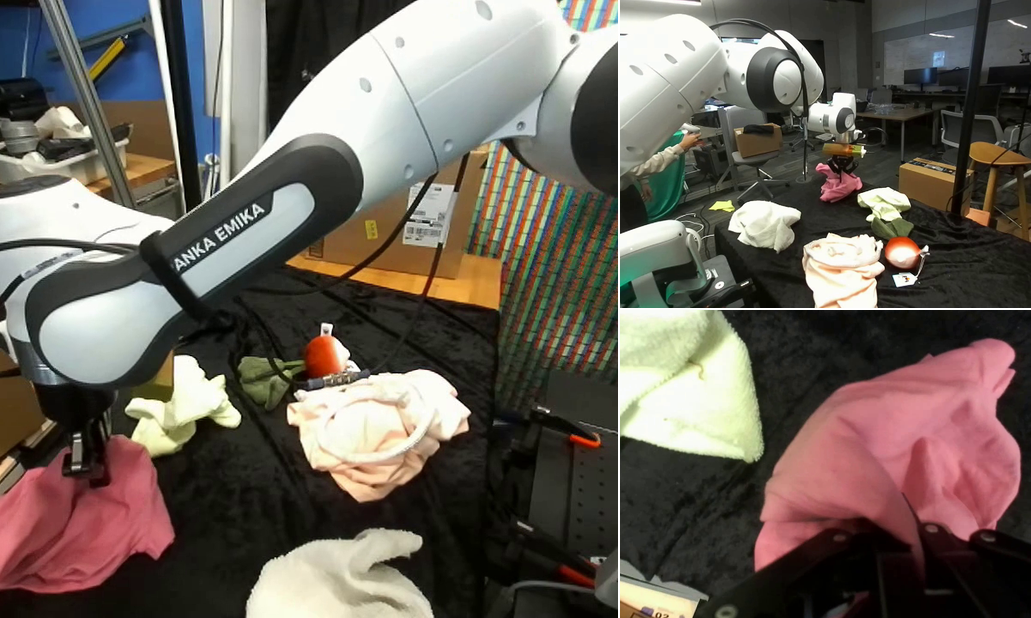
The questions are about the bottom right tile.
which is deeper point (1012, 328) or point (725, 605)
point (1012, 328)
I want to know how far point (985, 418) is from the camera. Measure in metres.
approx. 0.176 metres
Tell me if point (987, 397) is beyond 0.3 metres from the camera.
no
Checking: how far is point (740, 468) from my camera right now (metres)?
approx. 0.220 metres
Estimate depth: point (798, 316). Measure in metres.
approx. 0.191 metres
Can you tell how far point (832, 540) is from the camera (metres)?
approx. 0.117 metres
